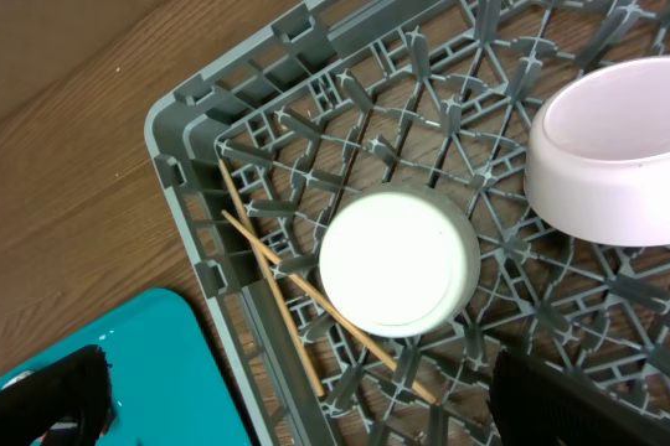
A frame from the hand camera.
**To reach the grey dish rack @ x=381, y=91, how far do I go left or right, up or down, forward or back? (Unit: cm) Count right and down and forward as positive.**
[7.1, -2.8, 30.3]

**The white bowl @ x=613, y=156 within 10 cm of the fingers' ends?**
No.

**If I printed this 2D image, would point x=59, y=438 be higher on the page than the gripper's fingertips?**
No.

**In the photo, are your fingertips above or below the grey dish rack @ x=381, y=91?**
Below.

